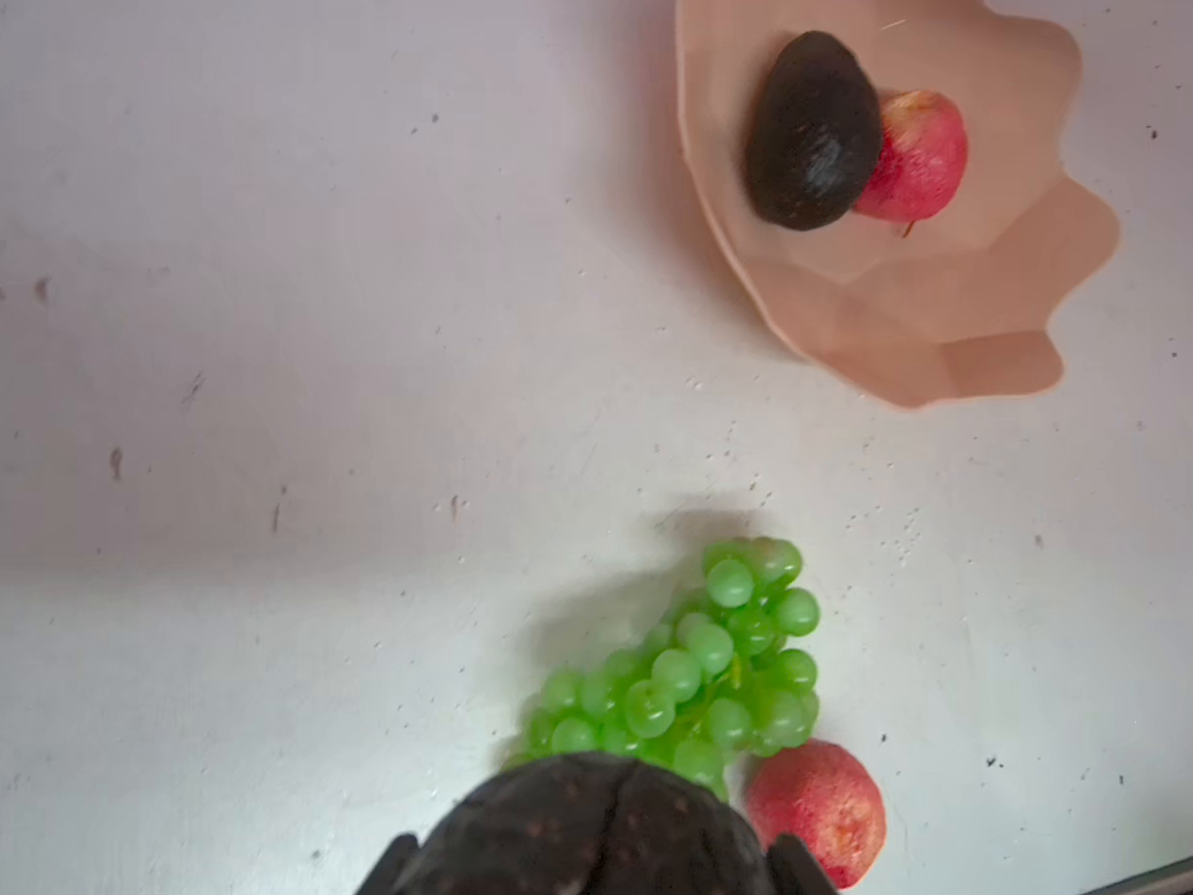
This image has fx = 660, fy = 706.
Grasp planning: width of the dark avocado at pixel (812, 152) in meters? 0.061
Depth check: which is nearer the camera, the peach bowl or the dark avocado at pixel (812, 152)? dark avocado
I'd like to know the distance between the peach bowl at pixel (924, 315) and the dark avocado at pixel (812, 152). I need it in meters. 0.108
